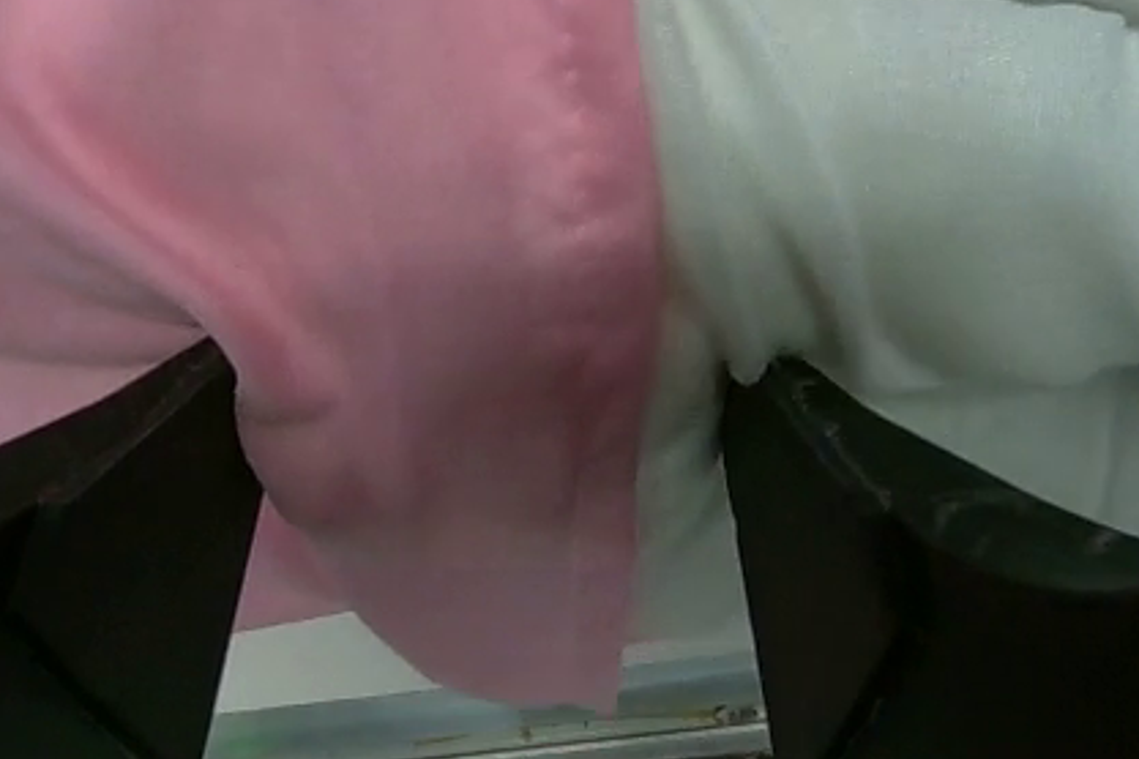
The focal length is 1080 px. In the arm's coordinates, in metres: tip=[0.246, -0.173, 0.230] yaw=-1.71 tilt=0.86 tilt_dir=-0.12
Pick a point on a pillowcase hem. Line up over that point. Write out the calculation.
Pillowcase hem: at (580, 247)
Spot straight below the gripper: (492, 349)
Offset right in the picture ≈ 0.011 m
Offset up in the picture ≈ 0.016 m
Picture right, in the arm's axes = (cos(yaw), sin(yaw)) = (cos(-1.71), sin(-1.71)) = (-0.139, -0.990)
Picture up, in the arm's axes = (-sin(yaw), cos(yaw)) = (0.990, -0.139)
Move = offset right × picture right + offset up × picture up = 0.011 × (-0.139, -0.990) + 0.016 × (0.990, -0.139) = (0.014, -0.013) m
New position = tip + move = (0.246, -0.173) + (0.014, -0.013) = (0.260, -0.186) m
Length of the move = √(0.014² + (-0.013)²) = 0.019 m
Already lined up (within 0.02 m)? 0.019 < 0.02, so yes
